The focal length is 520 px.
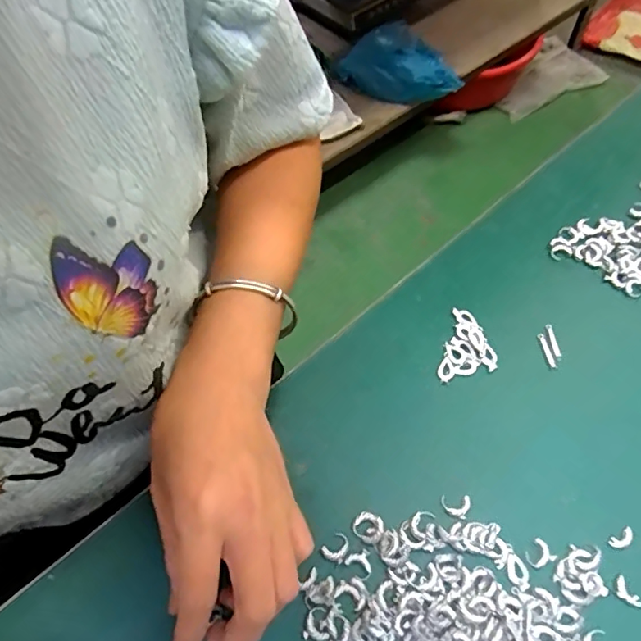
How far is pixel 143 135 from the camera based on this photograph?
197 millimetres

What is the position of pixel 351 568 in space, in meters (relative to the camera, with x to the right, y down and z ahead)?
(0.015, 0.125, 0.260)

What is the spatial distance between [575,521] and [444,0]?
58.83 inches

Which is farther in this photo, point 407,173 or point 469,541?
point 407,173

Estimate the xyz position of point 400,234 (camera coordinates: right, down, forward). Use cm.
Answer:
(20.8, -22.3, 134.3)

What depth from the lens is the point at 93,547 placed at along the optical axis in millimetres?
266

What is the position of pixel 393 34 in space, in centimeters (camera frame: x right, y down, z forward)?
(17.7, -68.9, 124.4)

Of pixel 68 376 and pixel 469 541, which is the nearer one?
pixel 68 376

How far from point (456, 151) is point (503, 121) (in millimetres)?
196

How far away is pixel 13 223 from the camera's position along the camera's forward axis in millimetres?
175

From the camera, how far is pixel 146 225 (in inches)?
8.04

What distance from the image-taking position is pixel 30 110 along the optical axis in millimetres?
169

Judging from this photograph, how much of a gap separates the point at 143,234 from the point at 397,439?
0.177 meters

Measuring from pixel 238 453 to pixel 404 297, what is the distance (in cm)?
15.9

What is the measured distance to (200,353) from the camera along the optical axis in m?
0.269

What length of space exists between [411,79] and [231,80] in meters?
1.033

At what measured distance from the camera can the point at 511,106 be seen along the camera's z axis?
4.820 feet

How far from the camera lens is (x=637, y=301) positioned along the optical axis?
34.0 centimetres

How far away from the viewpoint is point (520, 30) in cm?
150.6

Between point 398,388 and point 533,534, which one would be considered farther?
point 398,388

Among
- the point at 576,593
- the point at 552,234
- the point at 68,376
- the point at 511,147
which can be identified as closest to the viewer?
the point at 68,376

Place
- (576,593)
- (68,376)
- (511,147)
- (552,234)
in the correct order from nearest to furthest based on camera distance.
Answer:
1. (68,376)
2. (576,593)
3. (552,234)
4. (511,147)

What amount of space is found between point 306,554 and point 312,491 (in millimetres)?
38
